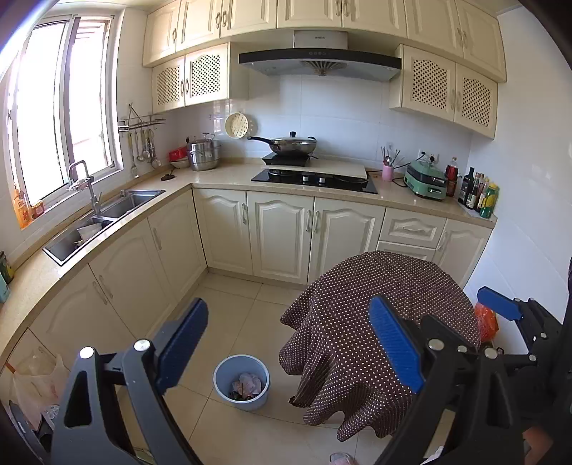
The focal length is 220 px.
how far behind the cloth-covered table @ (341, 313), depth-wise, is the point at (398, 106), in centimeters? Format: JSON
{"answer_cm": 44.5}

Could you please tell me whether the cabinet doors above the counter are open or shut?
The cabinet doors above the counter are shut.

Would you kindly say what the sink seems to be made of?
The sink seems to be made of stainless steel.

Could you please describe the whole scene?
This is a bright kitchen with cream-coloured fittings along two walls, a window on the left and a cooking area beneath a dark range hood. A dark patterned cloth is draped over something in the middle of the room, and a small tub stands on the tiled floor. Black and blue robotic grippers reach in from the lower left and right.

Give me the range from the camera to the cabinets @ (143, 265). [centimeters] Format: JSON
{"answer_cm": 95.4}

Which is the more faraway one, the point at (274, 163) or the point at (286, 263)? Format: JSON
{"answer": "point at (286, 263)"}

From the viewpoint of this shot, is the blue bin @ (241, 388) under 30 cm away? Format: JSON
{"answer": false}

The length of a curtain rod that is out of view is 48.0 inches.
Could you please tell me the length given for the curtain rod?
The curtain rod's given length is 48.0 inches.

